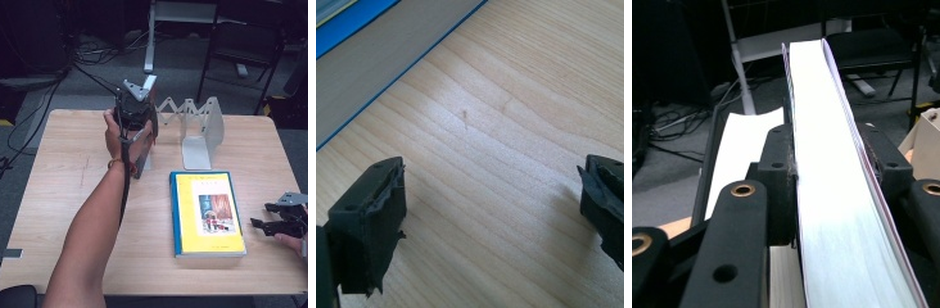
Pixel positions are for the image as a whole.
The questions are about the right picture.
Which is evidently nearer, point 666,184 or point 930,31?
point 666,184

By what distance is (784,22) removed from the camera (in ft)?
5.899

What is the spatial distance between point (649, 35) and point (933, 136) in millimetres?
1608

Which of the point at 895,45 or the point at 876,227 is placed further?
the point at 895,45

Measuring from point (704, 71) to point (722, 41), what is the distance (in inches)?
13.38

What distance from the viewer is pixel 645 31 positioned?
1468mm

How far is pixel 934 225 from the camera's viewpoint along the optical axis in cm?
5.9

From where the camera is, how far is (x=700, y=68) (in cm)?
145.8

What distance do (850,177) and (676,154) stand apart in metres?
1.582

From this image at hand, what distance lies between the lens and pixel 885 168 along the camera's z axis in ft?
0.253

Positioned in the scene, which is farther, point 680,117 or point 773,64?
point 773,64

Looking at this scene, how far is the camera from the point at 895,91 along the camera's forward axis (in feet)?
5.615

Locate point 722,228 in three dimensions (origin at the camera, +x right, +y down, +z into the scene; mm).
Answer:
(-14, 16, 61)

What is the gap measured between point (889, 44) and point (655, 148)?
4.480 ft

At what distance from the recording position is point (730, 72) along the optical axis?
1.906 meters

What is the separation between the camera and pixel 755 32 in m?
1.812

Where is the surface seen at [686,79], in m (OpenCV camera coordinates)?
(-0.536, -0.408, 1.549)

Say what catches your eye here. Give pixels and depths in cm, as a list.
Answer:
- upright book (835,193): 7.7 cm
